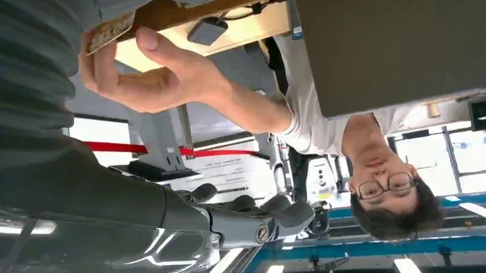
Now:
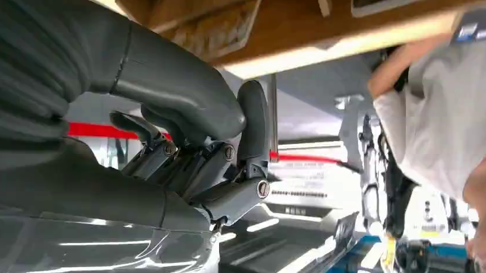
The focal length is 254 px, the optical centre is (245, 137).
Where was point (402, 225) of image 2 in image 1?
[305, 193]
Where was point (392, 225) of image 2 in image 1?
[298, 195]
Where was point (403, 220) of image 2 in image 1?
[305, 189]
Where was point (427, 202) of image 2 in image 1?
[320, 171]
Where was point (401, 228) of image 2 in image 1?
[305, 196]
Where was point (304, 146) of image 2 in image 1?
[221, 144]
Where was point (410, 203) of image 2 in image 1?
[308, 174]
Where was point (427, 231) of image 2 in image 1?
[323, 194]
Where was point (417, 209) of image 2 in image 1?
[313, 177]
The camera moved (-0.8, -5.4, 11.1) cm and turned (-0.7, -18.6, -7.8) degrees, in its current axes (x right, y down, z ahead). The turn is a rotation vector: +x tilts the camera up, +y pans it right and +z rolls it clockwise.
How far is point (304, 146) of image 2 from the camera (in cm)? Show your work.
In image 1: (221, 144)
Lens distortion: small
Without the rotation = (221, 144) rotated by (0.7, 18.6, 7.8) degrees = (304, 143)
Parallax in y = 143 - 146 = -3 px, too small to triangulate
Depth ~ 731.8 cm
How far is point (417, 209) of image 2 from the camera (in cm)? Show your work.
In image 1: (313, 177)
Lens distortion: small
Without the rotation = (313, 177) rotated by (0.7, 18.6, 7.8) degrees = (406, 196)
Parallax in y = 196 - 209 = -13 px
Pixels from centre = 196 - 137 = 59 px
Depth = (focal length * move down - pixels from centre * move ahead) / parallax = (254 * (-5.4) - 59 * 11.1) / (-13) = (-1371.6 - 654.9) / (-13) = -2026.5 / (-13) = 155.9 cm
